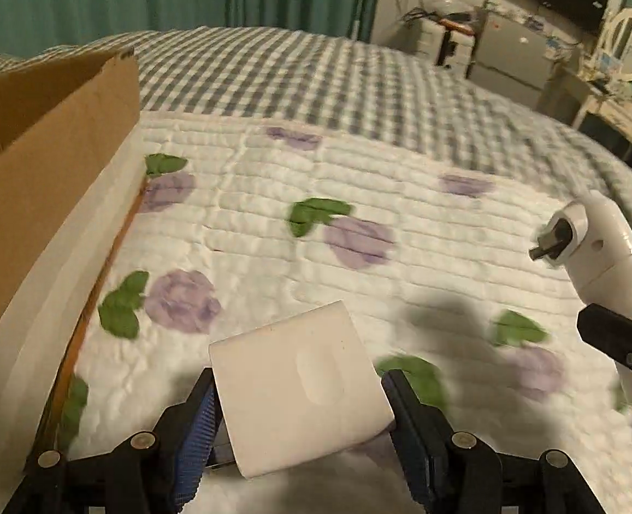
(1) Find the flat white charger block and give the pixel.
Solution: (301, 392)
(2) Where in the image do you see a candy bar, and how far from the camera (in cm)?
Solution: Not in frame.
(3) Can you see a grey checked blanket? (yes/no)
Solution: Yes.
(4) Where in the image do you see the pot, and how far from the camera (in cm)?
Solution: No pot in this image.
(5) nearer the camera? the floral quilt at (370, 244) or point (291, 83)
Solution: The floral quilt at (370, 244).
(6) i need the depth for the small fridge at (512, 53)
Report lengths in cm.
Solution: 117.3 cm.
